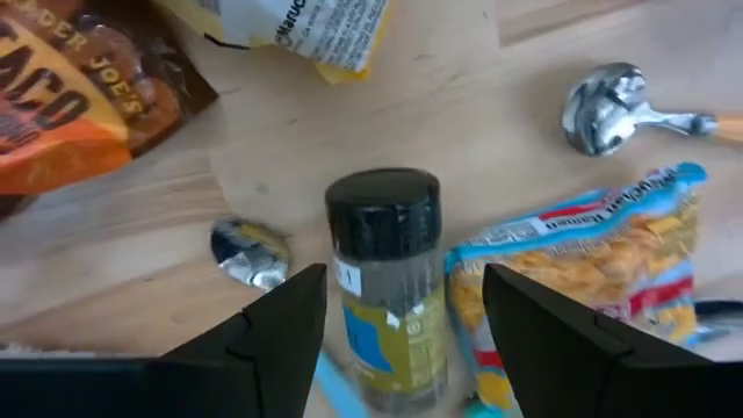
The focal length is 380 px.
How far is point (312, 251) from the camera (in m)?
0.174
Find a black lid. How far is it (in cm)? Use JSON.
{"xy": [380, 201], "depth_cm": 13.3}
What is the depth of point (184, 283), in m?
0.166
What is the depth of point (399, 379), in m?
0.156
